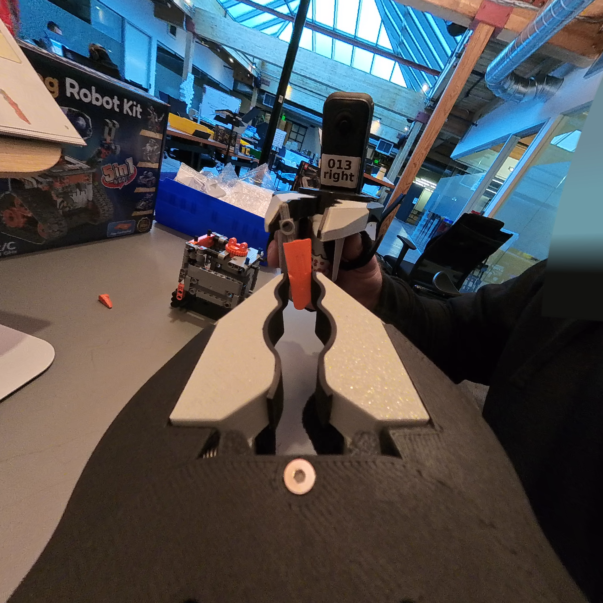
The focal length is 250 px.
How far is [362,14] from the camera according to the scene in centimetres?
462.4

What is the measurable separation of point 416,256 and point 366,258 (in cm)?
421.9

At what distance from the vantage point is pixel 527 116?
362.4cm

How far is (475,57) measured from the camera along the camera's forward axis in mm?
2899

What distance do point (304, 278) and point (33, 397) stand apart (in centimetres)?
23.8

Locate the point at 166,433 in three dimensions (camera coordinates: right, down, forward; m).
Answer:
(-0.032, 0.032, 0.060)

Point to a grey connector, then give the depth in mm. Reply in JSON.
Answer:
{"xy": [287, 225], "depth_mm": 136}

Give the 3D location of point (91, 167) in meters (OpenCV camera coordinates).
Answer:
(-0.289, -0.184, 0.348)

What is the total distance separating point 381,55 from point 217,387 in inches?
278.79

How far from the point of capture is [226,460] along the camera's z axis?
0.052 metres

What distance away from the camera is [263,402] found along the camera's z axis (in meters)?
0.068

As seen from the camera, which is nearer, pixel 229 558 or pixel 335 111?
pixel 229 558

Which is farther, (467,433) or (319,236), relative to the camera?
(319,236)

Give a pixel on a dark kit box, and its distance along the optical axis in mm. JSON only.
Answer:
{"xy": [81, 163], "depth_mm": 334}

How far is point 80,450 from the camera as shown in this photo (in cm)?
18.2

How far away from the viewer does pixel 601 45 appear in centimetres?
269.3

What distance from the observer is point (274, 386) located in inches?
2.81

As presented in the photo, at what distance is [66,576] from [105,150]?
46.9 cm
